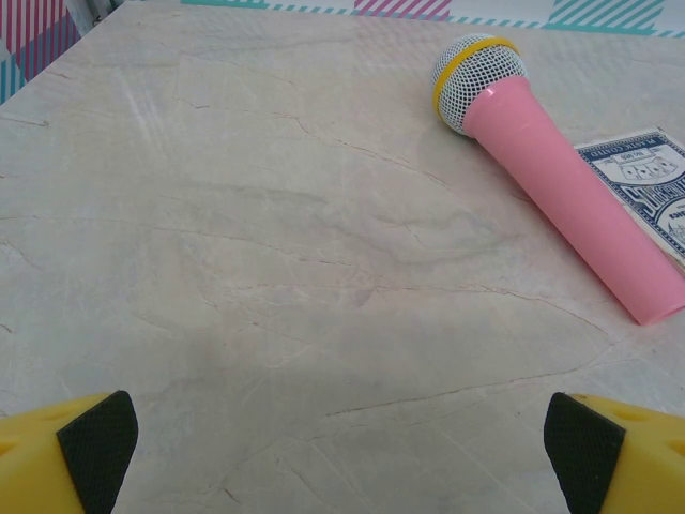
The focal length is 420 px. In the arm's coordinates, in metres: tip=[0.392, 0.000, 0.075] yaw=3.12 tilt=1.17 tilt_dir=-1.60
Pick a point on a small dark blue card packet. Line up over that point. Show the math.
Small dark blue card packet: at (642, 182)
Going straight down, the gripper lands at: (336, 482)
Error right in the picture: about 0.147 m
Error up in the picture: about 0.124 m
Picture right, in the arm's axes = (cos(yaw), sin(yaw)) = (cos(3.12), sin(3.12)) = (-1.000, 0.022)
Picture up, in the arm's axes = (-sin(yaw), cos(yaw)) = (-0.022, -1.000)
Move = error right * picture right + error up * picture up = 0.147 * (-1.000, 0.022) + 0.124 * (-0.022, -1.000) = (-0.150, -0.121) m
Goal = tip + move = (0.392, 0.000) + (-0.150, -0.121) = (0.242, -0.121) m
Distance to move = sqrt((-0.150)^2 + (-0.121)^2) = 0.193 m
Lined up already (within 0.02 m)? 0.193 >= 0.02, so no
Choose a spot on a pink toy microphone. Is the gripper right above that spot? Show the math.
Pink toy microphone: at (557, 182)
Going straight down, the gripper lands at: (336, 482)
Error right in the picture: about 0.100 m
Error up in the picture: about 0.117 m
Picture right, in the arm's axes = (cos(yaw), sin(yaw)) = (cos(3.12), sin(3.12)) = (-1.000, 0.022)
Picture up, in the arm's axes = (-sin(yaw), cos(yaw)) = (-0.022, -1.000)
Move = error right * picture right + error up * picture up = 0.100 * (-1.000, 0.022) + 0.117 * (-0.022, -1.000) = (-0.103, -0.115) m
Goal = tip + move = (0.392, 0.000) + (-0.103, -0.115) = (0.289, -0.115) m
Distance to move = sqrt((-0.103)^2 + (-0.115)^2) = 0.154 m
Lined up (within 0.02 m)? 0.154 >= 0.02, so no
